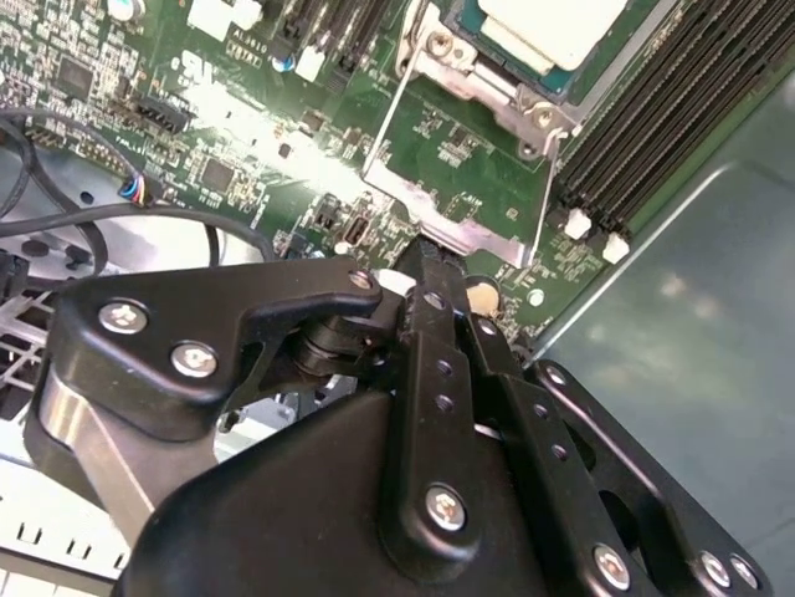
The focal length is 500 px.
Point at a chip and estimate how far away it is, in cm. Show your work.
Location: (76, 80)
Edges: (68, 95), (80, 65)
Span in pixels = sqrt((80 - 68)^2 + (95 - 65)^2) = 32 px
True span ≈ 1.2 cm
Depth = focal length * true span / span in pixels = 500 * 1.2 / 32 = 18.8 cm
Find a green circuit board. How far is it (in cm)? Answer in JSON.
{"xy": [275, 142], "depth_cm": 19.1}
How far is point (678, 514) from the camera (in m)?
0.088
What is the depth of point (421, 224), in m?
0.195
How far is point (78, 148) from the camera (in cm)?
19.2
